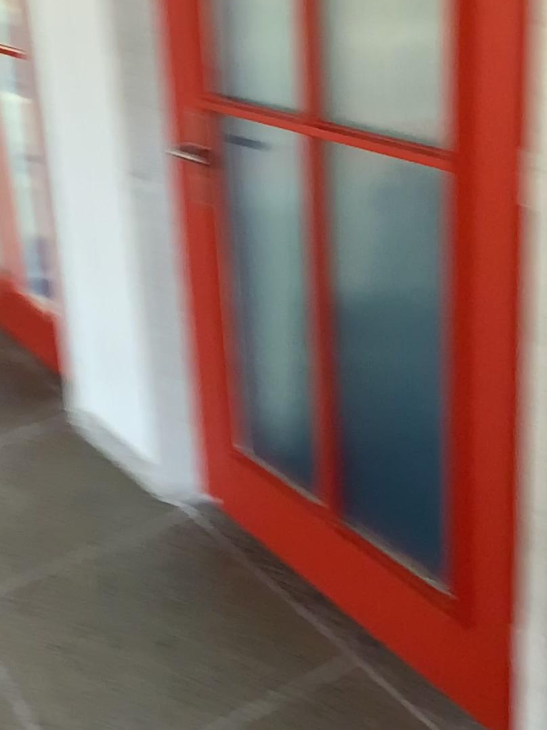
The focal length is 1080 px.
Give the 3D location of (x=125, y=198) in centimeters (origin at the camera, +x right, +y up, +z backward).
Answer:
(-35, 39, -255)

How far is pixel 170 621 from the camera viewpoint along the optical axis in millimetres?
2460

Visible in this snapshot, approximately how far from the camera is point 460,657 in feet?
6.79

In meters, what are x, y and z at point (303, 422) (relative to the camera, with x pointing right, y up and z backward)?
(0.06, -0.12, -2.36)

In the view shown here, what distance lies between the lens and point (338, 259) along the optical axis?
209cm

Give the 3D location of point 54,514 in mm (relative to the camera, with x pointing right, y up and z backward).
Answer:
(-570, -386, -2841)

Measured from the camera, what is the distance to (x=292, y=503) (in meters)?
2.46

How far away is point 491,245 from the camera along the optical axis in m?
1.59

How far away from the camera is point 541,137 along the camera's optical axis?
1.45 metres

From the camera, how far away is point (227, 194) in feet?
8.52

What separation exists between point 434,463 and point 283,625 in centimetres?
66

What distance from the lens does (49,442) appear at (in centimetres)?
316

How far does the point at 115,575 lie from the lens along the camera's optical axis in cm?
261

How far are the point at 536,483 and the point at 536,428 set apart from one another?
9cm

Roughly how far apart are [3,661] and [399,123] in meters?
1.40
